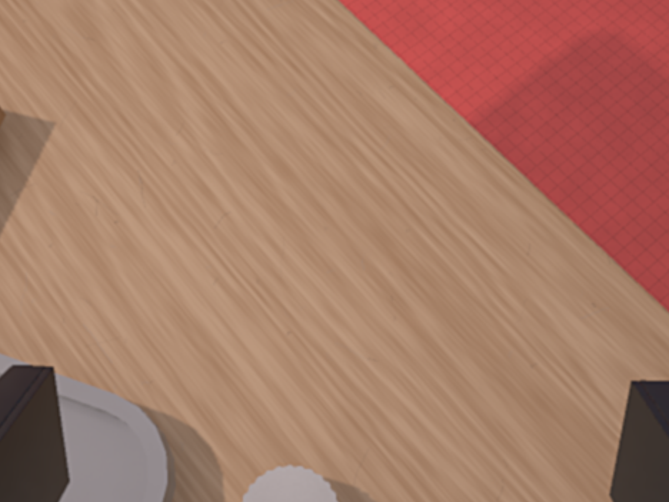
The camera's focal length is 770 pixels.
need to line the fingers up with the tray located at (100, 495), which way, left or right? Answer: Left
Move the jaws to point at point (169, 72): how far each way (centimeters)? Answer: 9.2 centimeters left, 1.8 centimeters up
Is point (172, 202) less than 60 centimeters away from the gripper tips or not? (yes/no) Answer: Yes
Along the gripper's forward direction, how far do the fingertips have left to the tray located at (100, 495) (centimeters)? Answer: 14.6 centimeters
Please estimate how far point (169, 72) lies ahead of the gripper tips along its pointing axis. Answer in centimeters. Answer: 29.6 centimeters
